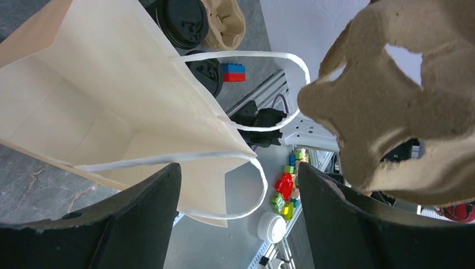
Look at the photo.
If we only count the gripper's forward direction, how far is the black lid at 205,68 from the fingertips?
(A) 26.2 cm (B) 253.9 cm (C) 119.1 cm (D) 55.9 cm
(A)

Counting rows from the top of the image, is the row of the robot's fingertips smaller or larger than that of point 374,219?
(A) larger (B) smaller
(B)

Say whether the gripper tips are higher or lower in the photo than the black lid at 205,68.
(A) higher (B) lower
(B)

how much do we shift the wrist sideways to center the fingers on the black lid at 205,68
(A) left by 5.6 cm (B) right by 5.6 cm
(A)

